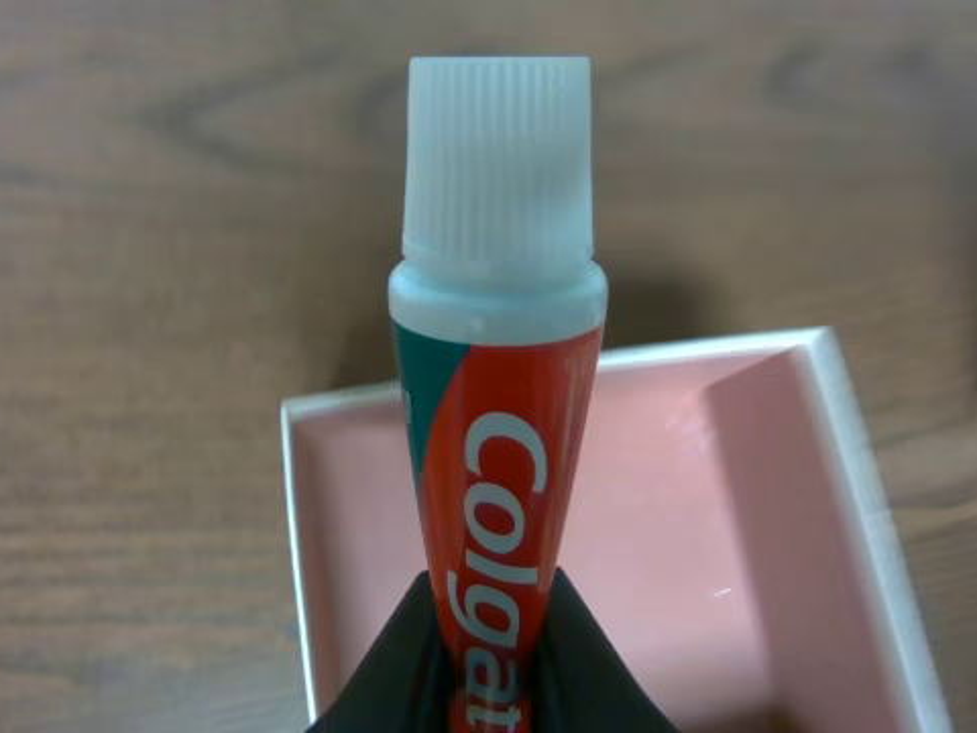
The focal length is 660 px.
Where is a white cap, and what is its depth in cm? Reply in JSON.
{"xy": [499, 110], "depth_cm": 5.4}
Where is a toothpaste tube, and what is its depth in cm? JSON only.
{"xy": [499, 282], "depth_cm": 5.5}
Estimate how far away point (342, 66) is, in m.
0.344
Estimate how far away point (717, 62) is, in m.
0.381
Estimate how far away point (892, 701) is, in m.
0.218
